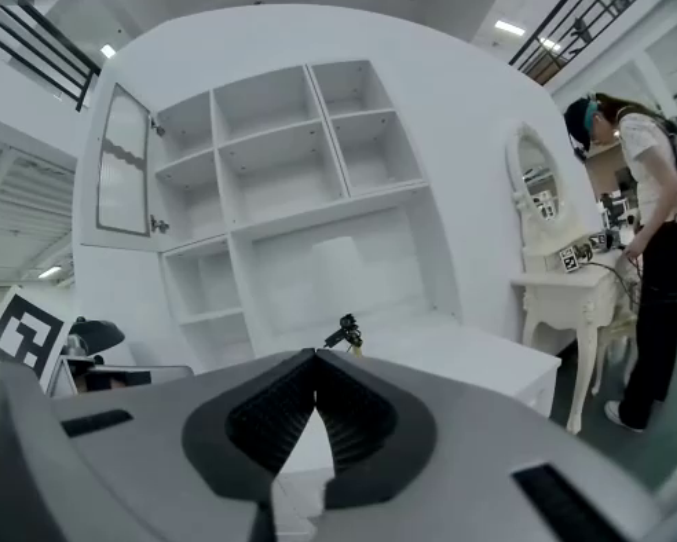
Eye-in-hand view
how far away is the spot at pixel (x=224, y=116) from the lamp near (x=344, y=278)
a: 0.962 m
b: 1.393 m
a
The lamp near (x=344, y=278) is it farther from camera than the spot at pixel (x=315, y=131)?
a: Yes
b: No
b
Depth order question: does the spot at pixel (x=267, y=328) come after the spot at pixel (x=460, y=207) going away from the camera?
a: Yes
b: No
b
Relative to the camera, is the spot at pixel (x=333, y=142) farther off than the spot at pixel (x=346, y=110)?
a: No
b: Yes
a
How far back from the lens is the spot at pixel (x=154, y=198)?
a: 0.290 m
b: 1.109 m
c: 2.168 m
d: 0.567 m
d
